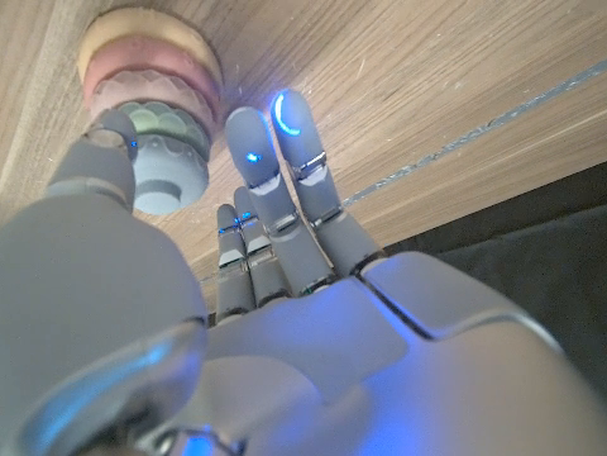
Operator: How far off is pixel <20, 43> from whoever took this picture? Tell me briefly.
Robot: 0.152 m from the camera.
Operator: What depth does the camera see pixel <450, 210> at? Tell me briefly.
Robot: 0.528 m.
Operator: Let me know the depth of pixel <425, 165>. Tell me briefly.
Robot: About 0.379 m from the camera.
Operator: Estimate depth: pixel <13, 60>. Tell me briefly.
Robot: 0.158 m, roughly.
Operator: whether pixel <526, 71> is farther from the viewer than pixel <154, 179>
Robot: Yes.
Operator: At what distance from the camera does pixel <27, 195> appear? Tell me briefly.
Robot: Depth: 0.261 m.
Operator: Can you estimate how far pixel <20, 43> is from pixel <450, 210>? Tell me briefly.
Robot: 0.569 m or so.
